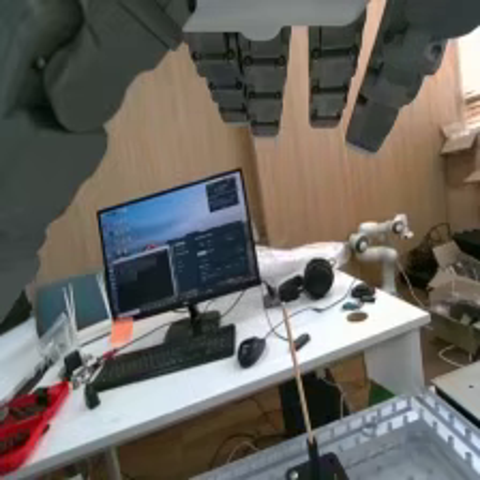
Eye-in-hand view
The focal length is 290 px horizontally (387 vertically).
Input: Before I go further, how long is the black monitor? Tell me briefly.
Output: At its longest, the black monitor measures roughly 53.6cm.
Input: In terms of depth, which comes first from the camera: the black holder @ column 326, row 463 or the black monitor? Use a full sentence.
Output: Weighing the black holder @ column 326, row 463 against the black monitor for camera distance, the nearer is the black holder.
